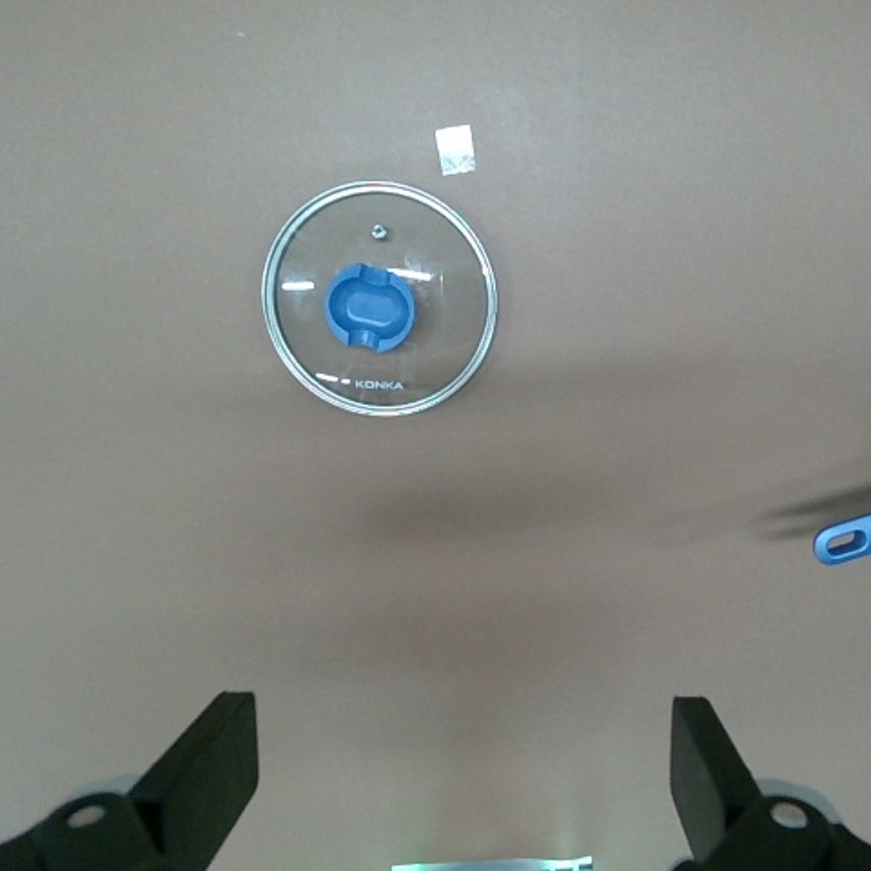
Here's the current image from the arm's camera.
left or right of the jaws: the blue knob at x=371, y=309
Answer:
Left
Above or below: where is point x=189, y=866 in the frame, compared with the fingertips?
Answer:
Below
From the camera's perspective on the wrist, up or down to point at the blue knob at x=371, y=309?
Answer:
Up
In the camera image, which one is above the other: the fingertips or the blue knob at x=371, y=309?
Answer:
The blue knob at x=371, y=309
